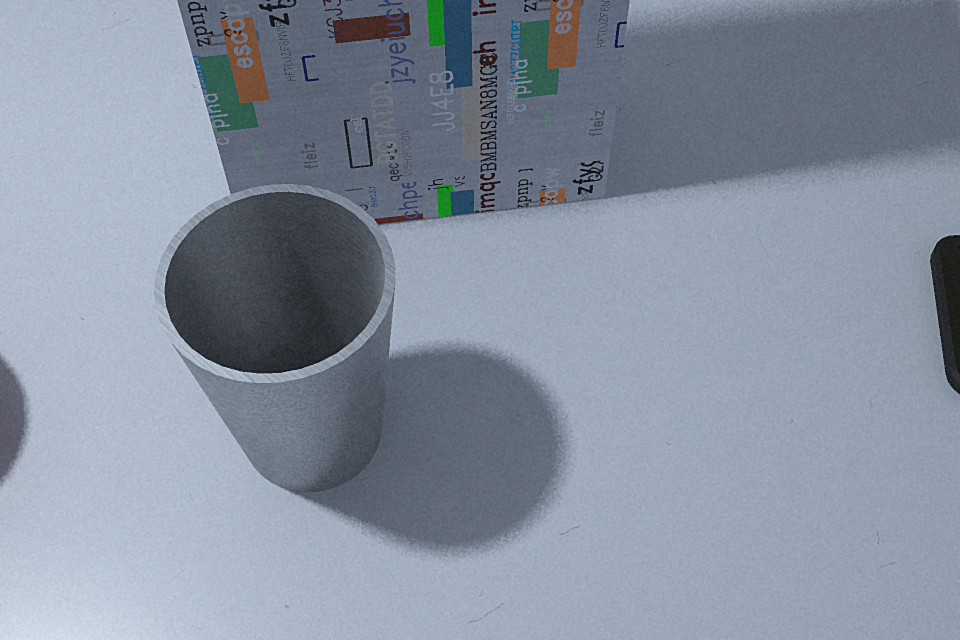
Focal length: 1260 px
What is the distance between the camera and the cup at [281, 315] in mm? 423
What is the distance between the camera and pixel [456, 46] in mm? 414
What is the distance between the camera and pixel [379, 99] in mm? 430
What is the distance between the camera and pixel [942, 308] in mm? 459
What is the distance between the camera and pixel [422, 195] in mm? 477
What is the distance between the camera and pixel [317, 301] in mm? 419
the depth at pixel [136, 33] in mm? 545
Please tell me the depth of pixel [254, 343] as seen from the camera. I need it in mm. 425
